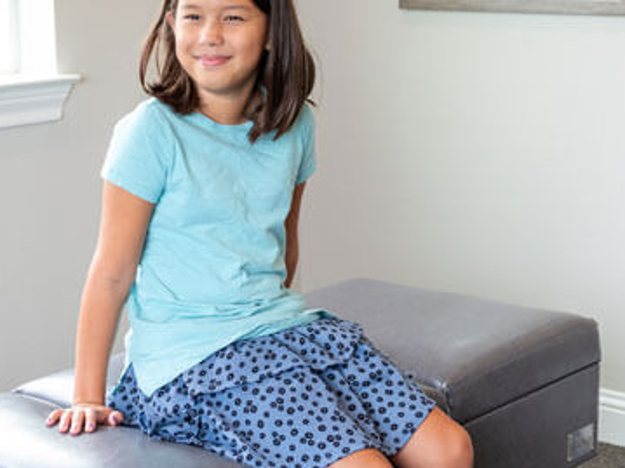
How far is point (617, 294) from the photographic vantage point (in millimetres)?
3322

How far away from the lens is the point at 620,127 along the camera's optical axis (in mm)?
3233

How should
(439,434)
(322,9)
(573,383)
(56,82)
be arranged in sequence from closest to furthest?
1. (439,434)
2. (573,383)
3. (56,82)
4. (322,9)

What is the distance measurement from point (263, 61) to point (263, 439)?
52 centimetres

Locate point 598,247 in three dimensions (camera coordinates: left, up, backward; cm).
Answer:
(-60, -3, -332)

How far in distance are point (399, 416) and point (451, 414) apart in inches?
7.7

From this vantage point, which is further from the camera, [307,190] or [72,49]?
[307,190]

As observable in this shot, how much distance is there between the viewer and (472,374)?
7.39 ft

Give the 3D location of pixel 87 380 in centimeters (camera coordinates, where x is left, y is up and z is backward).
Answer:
(30, -20, -204)

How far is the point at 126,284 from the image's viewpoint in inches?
80.4

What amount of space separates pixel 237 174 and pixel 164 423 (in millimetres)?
350

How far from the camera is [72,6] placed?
3.12 metres

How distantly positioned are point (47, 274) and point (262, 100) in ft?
3.89

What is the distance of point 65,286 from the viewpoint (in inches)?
126

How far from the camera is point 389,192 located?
3627mm

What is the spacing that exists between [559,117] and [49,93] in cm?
107

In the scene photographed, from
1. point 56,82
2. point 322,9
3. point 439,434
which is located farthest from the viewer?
point 322,9

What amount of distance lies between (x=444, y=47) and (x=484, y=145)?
23cm

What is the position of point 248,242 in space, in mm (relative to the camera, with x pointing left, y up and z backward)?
(88, -12, -2078)

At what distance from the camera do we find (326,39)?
366 centimetres

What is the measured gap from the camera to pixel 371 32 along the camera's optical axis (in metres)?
3.57

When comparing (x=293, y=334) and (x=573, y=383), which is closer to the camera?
(x=293, y=334)

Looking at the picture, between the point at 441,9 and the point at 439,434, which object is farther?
the point at 441,9
